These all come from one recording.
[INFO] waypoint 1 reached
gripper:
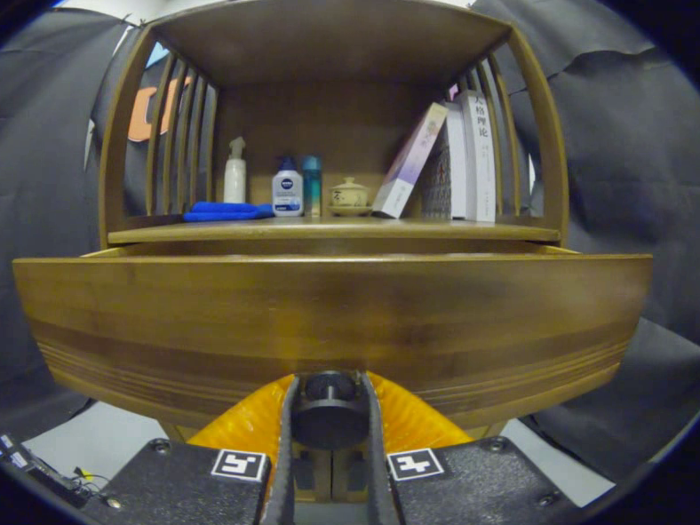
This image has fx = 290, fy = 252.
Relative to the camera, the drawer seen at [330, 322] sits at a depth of 13.6cm.
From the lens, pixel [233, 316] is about 13.1cm away.
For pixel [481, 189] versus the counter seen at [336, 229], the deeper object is pixel [481, 189].
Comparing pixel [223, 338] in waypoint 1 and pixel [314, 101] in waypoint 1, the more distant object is pixel [314, 101] in waypoint 1.
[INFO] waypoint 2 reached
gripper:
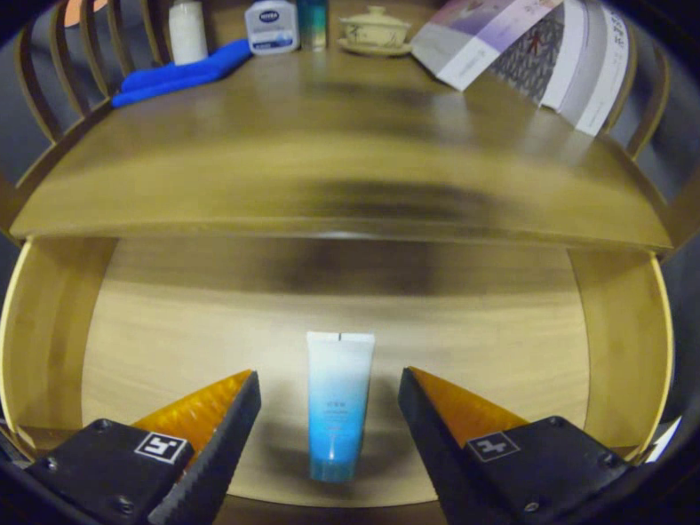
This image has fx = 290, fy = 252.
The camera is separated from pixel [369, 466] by 14.9cm.
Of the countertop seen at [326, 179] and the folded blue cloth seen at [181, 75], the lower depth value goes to the countertop.
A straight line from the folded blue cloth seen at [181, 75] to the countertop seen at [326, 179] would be 23.9cm long.
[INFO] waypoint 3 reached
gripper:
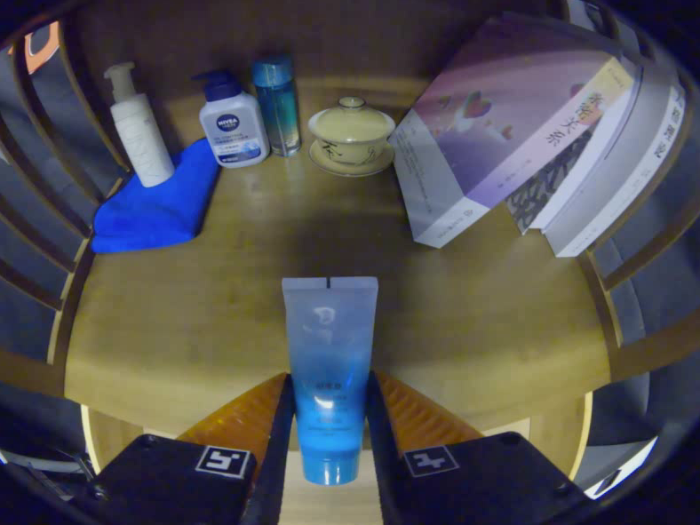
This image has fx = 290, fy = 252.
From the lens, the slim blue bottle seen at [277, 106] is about 23.2cm away.
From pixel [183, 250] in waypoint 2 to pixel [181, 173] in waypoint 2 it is 13.5cm.
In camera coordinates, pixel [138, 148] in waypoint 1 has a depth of 75.9cm.
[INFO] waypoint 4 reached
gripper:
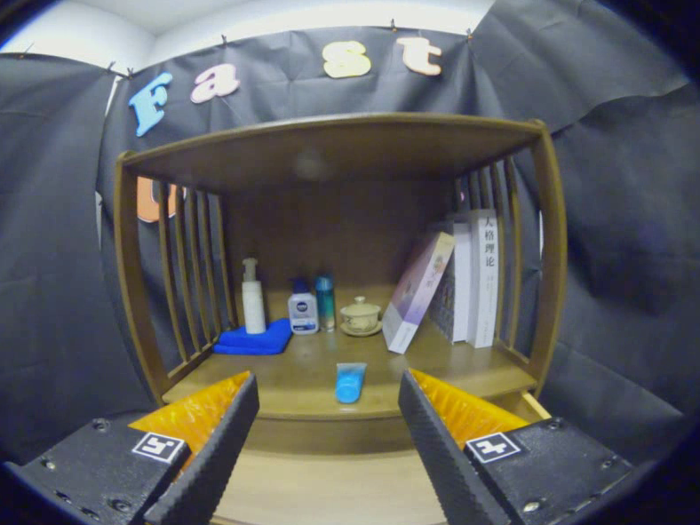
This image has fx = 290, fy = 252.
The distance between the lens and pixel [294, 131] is 28.1cm.
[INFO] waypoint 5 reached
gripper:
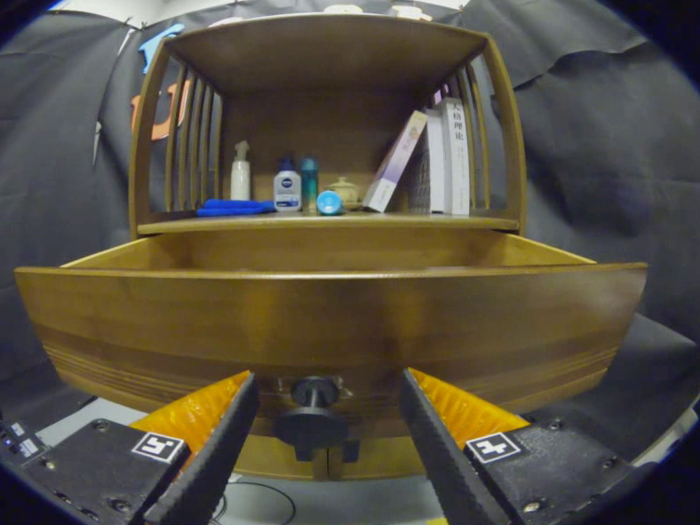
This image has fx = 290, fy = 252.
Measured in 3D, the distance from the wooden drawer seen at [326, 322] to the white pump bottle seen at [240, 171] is 56.8cm.
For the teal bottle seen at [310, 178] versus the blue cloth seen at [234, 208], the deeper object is the teal bottle.
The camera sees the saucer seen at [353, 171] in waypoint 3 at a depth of 26.5cm.
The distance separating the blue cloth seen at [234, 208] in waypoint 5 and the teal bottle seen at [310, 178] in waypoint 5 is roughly 19.8cm.
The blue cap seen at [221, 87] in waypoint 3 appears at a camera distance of 18.7cm.
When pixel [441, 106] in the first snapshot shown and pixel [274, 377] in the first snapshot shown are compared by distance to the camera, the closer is pixel [274, 377] in the first snapshot shown.
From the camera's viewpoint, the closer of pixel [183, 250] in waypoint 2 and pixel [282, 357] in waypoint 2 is pixel [282, 357] in waypoint 2.
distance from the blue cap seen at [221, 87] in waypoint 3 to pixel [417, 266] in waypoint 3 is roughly 24.9cm
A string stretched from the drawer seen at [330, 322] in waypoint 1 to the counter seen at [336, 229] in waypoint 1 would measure 13.5cm.
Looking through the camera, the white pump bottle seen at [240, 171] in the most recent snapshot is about 58.0cm away.
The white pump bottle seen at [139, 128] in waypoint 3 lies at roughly 19.7cm from the camera.
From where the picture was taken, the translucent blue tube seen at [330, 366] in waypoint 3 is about 11.8cm away.
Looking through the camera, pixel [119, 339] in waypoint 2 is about 17.9cm away.
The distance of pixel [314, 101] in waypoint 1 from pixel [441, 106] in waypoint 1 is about 28.8cm.
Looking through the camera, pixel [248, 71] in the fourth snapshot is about 88.6cm away.
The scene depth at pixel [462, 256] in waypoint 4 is 46.3cm.
